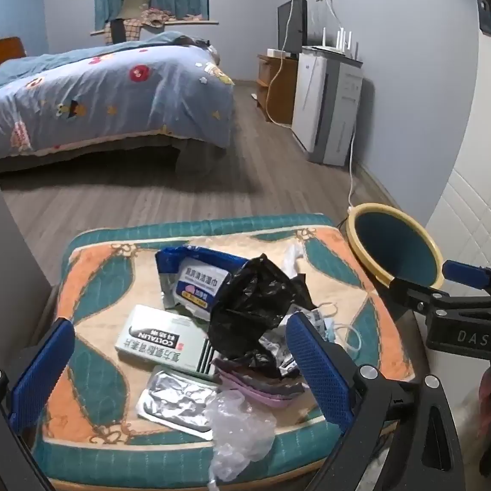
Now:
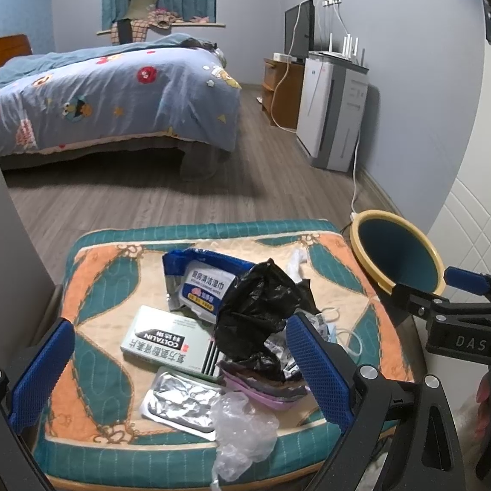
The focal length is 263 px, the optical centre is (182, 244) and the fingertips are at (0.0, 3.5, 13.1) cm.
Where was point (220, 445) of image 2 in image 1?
[217, 444]
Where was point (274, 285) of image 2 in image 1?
[268, 281]
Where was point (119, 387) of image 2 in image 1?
[115, 387]
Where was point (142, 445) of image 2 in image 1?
[138, 446]
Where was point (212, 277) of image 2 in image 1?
[206, 274]
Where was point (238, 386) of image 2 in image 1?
[234, 384]
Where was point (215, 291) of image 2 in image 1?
[209, 288]
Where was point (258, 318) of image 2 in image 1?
[252, 314]
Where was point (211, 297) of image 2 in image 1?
[205, 294]
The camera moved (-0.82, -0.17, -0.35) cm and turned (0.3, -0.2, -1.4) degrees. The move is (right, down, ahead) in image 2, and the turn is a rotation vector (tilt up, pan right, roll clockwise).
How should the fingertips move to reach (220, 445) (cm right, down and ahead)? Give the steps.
Same point in image 1: (217, 444)
Lens distortion: too large to triangulate
Depth ≈ 20.8 cm
Right of the camera ≈ 3.9 cm
Down from the camera ≈ 20.3 cm
From the fingertips = (right, down, depth) - fingertips = (3.9, 20.3, 20.8) - (0.0, 3.5, 13.1) = (3.9, 16.8, 7.7) cm
If I closed now, would that point be between the fingertips? no
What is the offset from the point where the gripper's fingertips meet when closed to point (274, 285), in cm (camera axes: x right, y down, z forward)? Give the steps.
Same point in image 1: (268, 281)
Lens distortion: small
Without the rotation = (268, 281) rotated by (-0.3, 0.2, 1.4) degrees = (268, 285)
Shift in x = 268 - 274 = -6 px, too small to triangulate
Depth ≈ 25.8 cm
Right of the camera ≈ 9.5 cm
Down from the camera ≈ 4.2 cm
From the fingertips = (right, down, depth) - fingertips = (9.5, 4.2, 25.8) - (0.0, 3.5, 13.1) = (9.5, 0.7, 12.7) cm
If I closed now, would that point be between the fingertips? no
